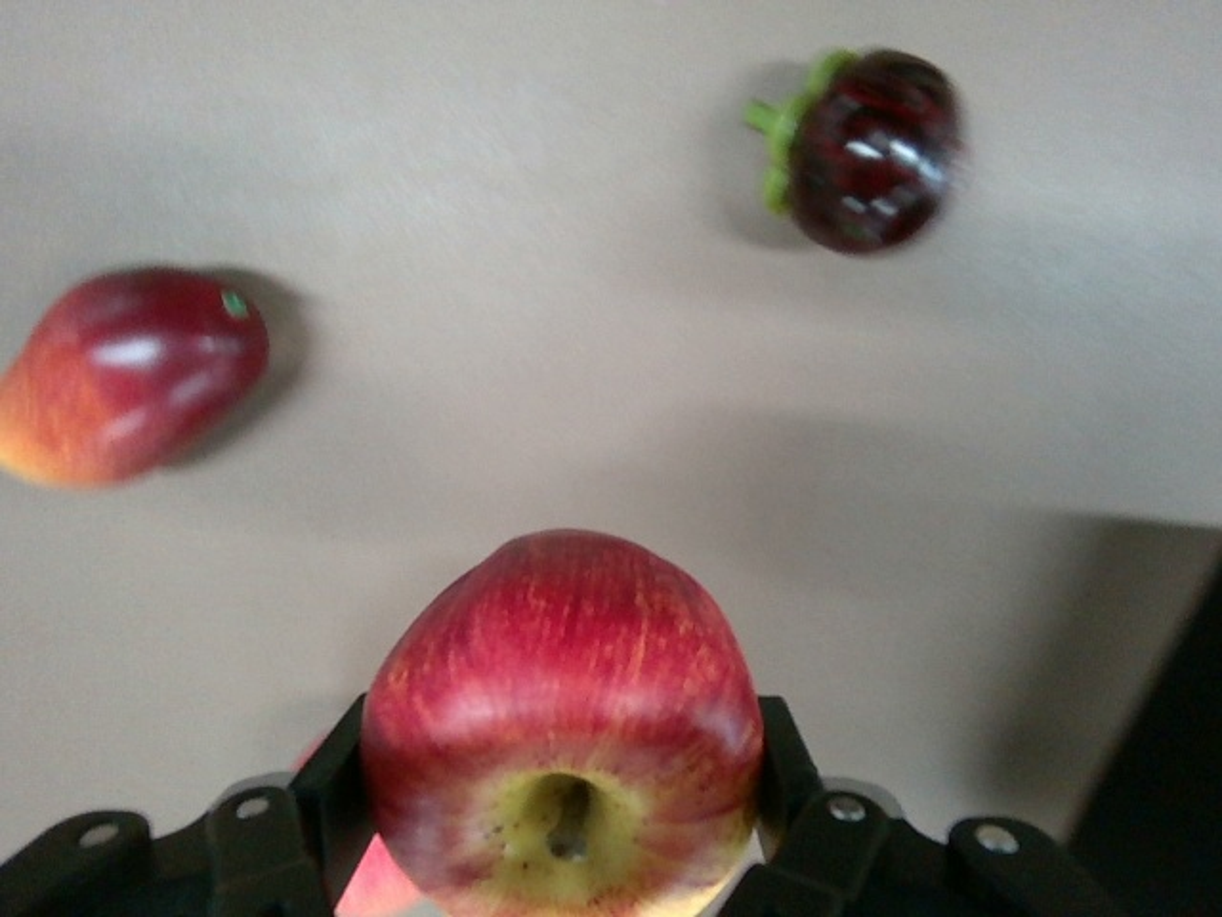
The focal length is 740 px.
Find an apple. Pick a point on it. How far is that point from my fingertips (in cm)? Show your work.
Where the fingertips would meet: pixel (570, 746), depth: about 16.4 cm
Apple: pixel (562, 730), depth: about 11.1 cm
Forward = object depth - fingertip depth = 11.1 - 16.4 = -5.3 cm
Right of the fingertips: about 0.2 cm
Down from the fingertips: about -2.3 cm
Distance = sqrt(forward^2 + right^2 + down^2) = sqrt((-5.3)^2 + 0.2^2 + (-2.3)^2) = 5.8 cm
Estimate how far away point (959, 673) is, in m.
0.335
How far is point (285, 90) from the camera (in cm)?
27.4
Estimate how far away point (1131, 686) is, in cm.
33.3
